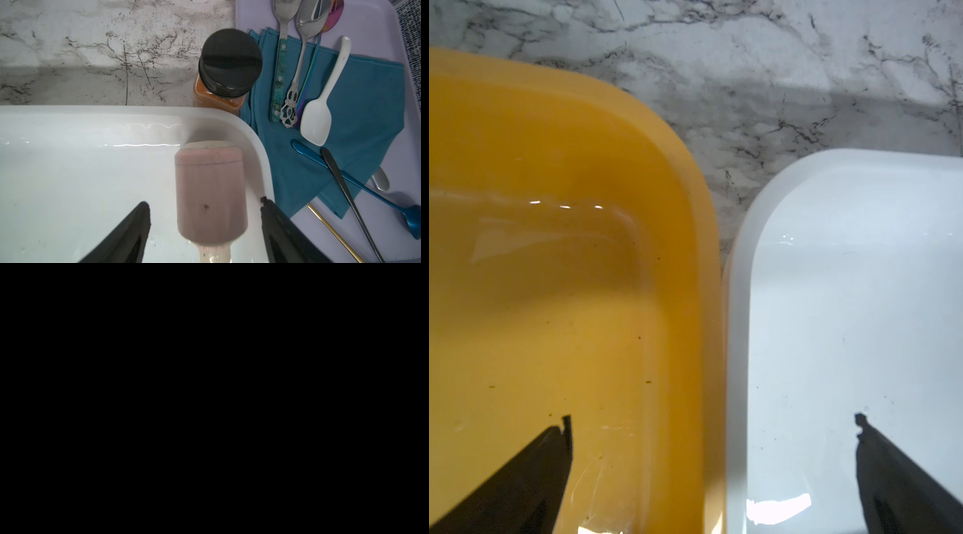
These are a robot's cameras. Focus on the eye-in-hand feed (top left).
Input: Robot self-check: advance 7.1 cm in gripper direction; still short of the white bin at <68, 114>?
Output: No.
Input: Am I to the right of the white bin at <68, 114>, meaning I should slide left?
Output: Yes.
